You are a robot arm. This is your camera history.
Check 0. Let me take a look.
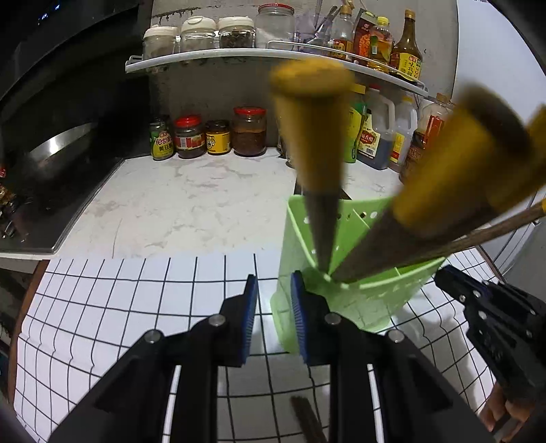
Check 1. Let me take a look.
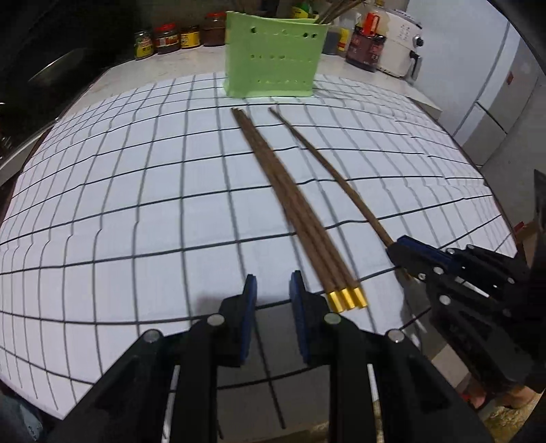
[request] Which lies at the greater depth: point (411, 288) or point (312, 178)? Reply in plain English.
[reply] Looks like point (312, 178).
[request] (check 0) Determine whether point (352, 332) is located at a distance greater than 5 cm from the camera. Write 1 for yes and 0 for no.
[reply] 1
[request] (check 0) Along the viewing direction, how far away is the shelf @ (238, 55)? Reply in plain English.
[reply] Close to 32.2 cm.
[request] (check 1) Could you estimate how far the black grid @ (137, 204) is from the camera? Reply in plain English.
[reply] Depth: 15.1 cm.
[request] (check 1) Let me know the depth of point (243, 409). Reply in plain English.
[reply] Around 9.2 cm.
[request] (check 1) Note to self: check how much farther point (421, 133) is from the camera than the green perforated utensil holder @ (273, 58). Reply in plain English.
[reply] by 8.3 cm
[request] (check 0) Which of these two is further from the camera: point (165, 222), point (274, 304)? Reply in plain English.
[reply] Point (165, 222) is further away.
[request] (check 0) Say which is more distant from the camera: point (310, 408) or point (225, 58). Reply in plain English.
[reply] Point (225, 58).
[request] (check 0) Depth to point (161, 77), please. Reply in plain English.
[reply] Somewhere near 40.4 cm.
